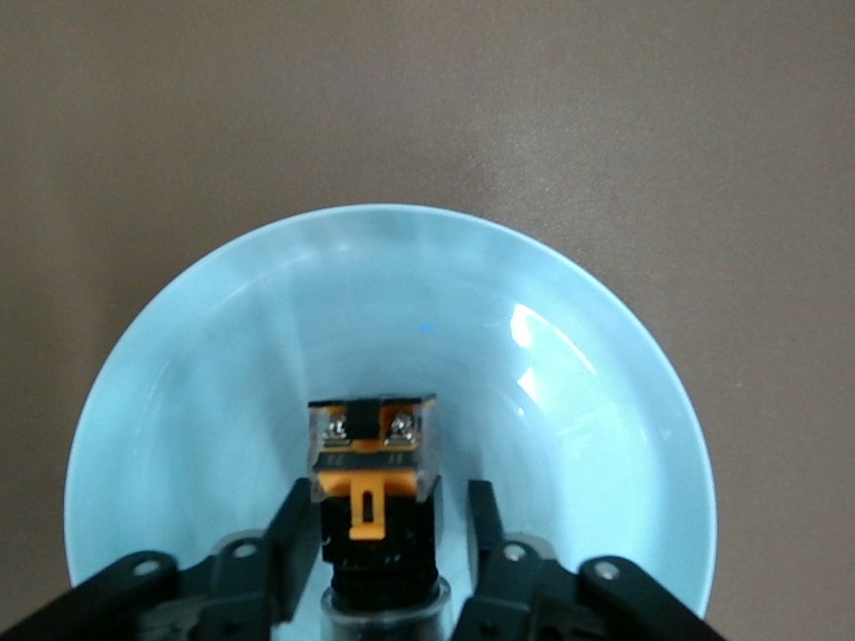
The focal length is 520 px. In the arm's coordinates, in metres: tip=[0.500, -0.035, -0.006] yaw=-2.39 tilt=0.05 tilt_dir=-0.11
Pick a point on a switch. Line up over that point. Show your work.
Switch: pixel (373, 461)
Where the gripper would land: (396, 510)
Gap right in the picture ≈ -0.002 m
Gap up in the picture ≈ 0.029 m
Picture right, in the arm's axes = (cos(yaw), sin(yaw)) = (cos(-2.39), sin(-2.39)) = (-0.731, -0.683)
Picture up, in the arm's axes = (-sin(yaw), cos(yaw)) = (0.683, -0.731)
Move = gap right × picture right + gap up × picture up = -0.002 × (-0.731, -0.683) + 0.029 × (0.683, -0.731) = (0.021, -0.020) m
Target = tip + move = (0.500, -0.035) + (0.021, -0.020) = (0.521, -0.055) m
Distance to move = √(0.021² + (-0.020)²) = 0.029 m
Lined up already (within 0.02 m)? 0.029 ≥ 0.02, so no
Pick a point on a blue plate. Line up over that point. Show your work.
Blue plate: pixel (535, 335)
Where the gripper would land: (396, 510)
Gap right in the picture ≈ 0.042 m
Gap up in the picture ≈ 0.057 m
Picture right, in the arm's axes = (cos(yaw), sin(yaw)) = (cos(-2.39), sin(-2.39)) = (-0.731, -0.683)
Picture up, in the arm's axes = (-sin(yaw), cos(yaw)) = (0.683, -0.731)
Move = gap right × picture right + gap up × picture up = 0.042 × (-0.731, -0.683) + 0.057 × (0.683, -0.731) = (0.008, -0.070) m
Target = tip + move = (0.500, -0.035) + (0.008, -0.070) = (0.508, -0.105) m
Distance to move = √(0.008² + (-0.070)²) = 0.070 m
Lined up already (within 0.02 m)? 0.070 ≥ 0.02, so no
